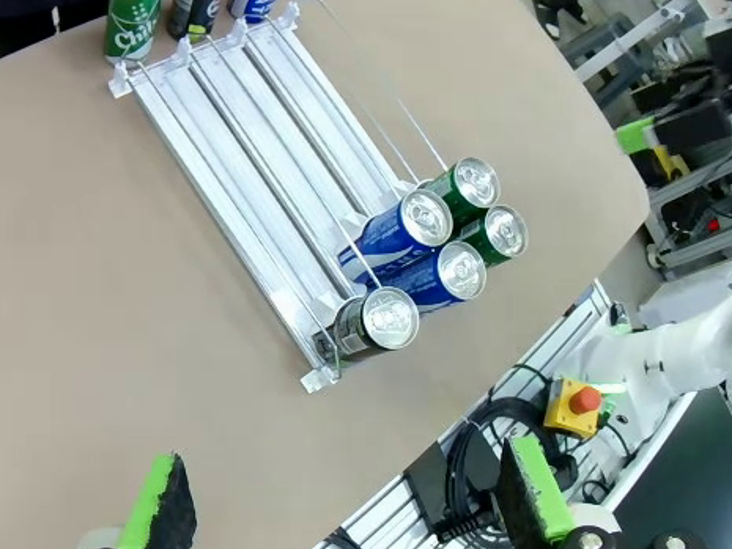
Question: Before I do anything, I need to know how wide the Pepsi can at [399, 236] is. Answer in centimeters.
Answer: 4.9 centimeters

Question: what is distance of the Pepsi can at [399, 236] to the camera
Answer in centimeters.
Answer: 48.3 centimeters

